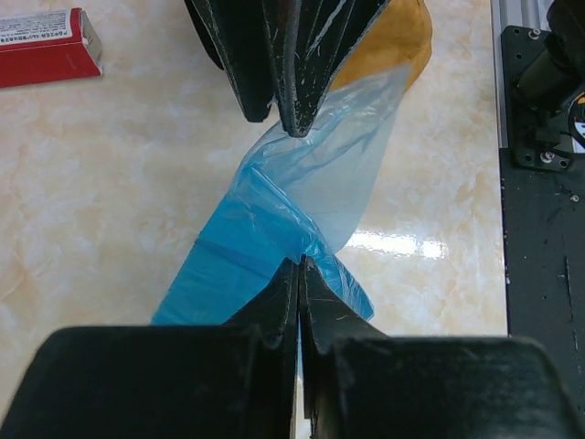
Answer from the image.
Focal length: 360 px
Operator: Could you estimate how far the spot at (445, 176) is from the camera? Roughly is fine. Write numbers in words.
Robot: Thirty-eight centimetres
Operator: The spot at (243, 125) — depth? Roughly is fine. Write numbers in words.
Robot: Thirty-eight centimetres
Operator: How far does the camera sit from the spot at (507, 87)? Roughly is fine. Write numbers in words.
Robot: Forty-two centimetres
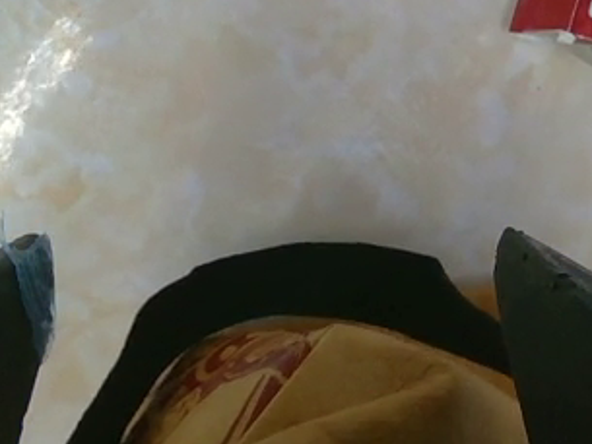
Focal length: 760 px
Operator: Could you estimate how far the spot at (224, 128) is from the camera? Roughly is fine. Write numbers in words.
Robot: Thirty-two centimetres
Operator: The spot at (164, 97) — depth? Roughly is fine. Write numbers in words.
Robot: Thirty-two centimetres
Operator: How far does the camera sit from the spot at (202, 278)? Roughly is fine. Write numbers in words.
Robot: Thirty-three centimetres
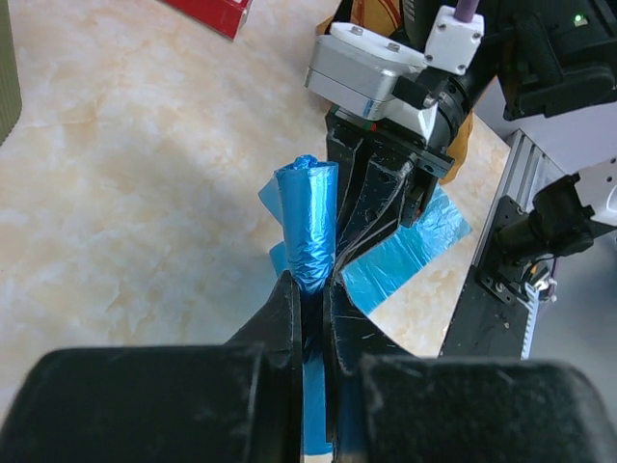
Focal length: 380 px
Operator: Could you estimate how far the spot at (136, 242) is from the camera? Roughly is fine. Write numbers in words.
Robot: Thirty-four centimetres
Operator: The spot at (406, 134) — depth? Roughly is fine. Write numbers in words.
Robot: Twenty-one centimetres
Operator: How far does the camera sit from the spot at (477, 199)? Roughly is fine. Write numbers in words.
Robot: Sixty centimetres
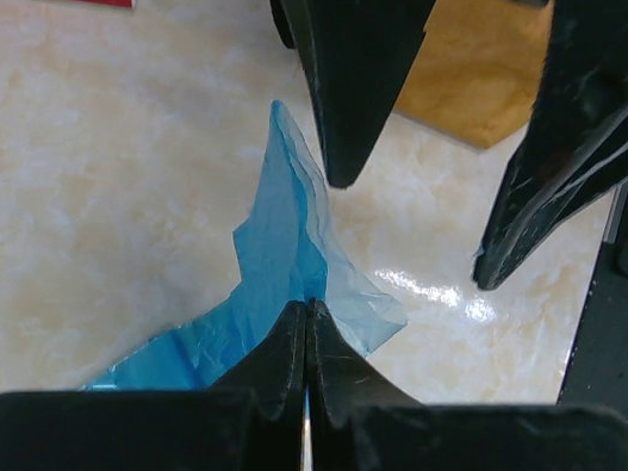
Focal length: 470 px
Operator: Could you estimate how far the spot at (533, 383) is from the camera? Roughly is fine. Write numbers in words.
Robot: Thirty-seven centimetres
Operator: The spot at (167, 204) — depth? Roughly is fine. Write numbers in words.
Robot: Thirty-six centimetres
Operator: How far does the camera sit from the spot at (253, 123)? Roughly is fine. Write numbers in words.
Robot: Thirty-eight centimetres
